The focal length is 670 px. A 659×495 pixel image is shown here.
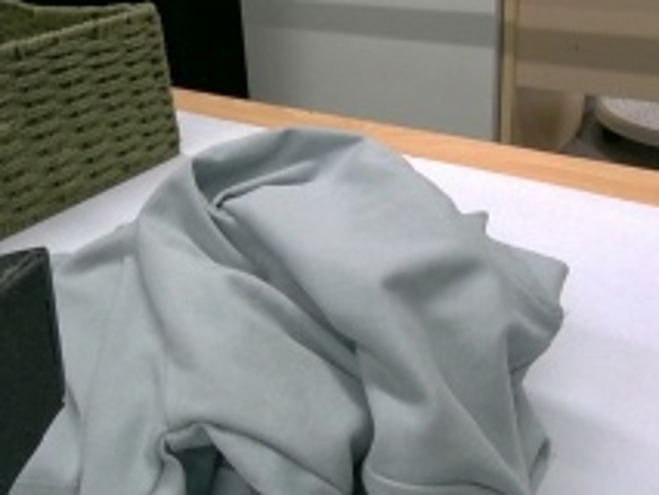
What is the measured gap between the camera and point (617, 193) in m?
0.479

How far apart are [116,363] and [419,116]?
150.4cm

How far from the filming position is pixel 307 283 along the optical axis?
0.217 m

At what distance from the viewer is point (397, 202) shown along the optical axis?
0.254 metres

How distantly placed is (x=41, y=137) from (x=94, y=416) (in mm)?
292

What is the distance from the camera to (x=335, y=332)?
21.9 cm

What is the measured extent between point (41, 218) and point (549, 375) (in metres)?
0.343

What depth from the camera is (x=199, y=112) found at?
0.673 metres

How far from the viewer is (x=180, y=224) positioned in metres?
0.271

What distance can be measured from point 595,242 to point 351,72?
1.369 m

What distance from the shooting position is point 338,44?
165.3cm

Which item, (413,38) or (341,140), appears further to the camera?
(413,38)

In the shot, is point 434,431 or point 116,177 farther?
point 116,177

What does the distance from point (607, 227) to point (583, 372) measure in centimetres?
13.6

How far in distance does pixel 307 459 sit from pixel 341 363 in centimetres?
3.5

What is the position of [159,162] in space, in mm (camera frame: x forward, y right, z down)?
(525, -134, -67)

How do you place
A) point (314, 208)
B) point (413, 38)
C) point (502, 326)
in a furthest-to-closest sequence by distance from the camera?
1. point (413, 38)
2. point (314, 208)
3. point (502, 326)

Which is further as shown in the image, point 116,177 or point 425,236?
point 116,177

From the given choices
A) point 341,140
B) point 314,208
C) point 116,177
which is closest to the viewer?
point 314,208

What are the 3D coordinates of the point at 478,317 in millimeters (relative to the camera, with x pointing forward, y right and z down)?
(209, 46, 21)

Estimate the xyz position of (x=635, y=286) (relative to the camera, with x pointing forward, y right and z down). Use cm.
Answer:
(34.7, 15.7, 2.0)

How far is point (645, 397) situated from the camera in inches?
10.96

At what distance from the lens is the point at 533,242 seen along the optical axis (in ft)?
1.276
